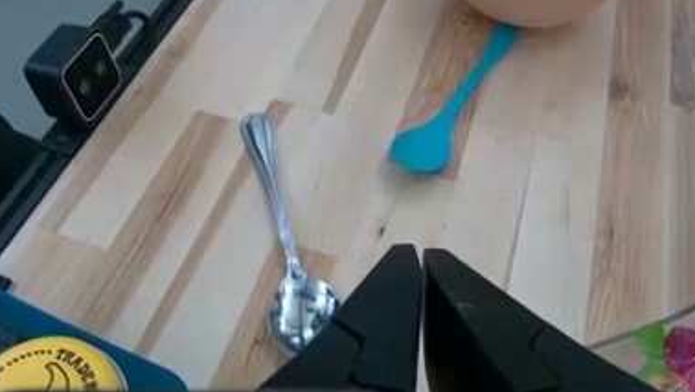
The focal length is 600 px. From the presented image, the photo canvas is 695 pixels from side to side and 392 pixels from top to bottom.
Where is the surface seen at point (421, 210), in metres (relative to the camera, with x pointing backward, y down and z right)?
(-0.359, 0.009, 0.045)

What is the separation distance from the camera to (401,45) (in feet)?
1.438

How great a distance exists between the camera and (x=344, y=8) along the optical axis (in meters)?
0.461

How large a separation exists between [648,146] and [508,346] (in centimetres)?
37.5

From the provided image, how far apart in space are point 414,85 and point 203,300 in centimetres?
20.4

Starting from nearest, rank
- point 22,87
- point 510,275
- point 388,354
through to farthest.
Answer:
point 388,354 → point 510,275 → point 22,87

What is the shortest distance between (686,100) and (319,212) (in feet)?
0.908

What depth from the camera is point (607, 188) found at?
1.217 ft

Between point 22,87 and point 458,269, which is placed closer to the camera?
point 458,269

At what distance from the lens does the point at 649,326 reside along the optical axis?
21.4 centimetres

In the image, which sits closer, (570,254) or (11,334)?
(11,334)

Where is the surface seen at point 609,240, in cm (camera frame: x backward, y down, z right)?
(-35.0, 2.6, 15.6)

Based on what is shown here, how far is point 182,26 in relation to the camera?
445 mm

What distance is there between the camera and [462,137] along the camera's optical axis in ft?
1.284

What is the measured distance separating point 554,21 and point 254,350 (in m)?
0.301

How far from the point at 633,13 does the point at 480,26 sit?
0.128 meters

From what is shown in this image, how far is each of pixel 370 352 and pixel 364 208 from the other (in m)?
0.293

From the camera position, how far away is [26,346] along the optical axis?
0.199 meters

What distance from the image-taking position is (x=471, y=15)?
45.8 centimetres

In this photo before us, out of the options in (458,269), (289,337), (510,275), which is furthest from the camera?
(510,275)

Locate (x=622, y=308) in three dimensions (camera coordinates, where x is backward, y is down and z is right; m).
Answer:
(-0.326, 0.062, 0.152)

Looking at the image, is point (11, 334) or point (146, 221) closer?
point (11, 334)

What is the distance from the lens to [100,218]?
354 mm
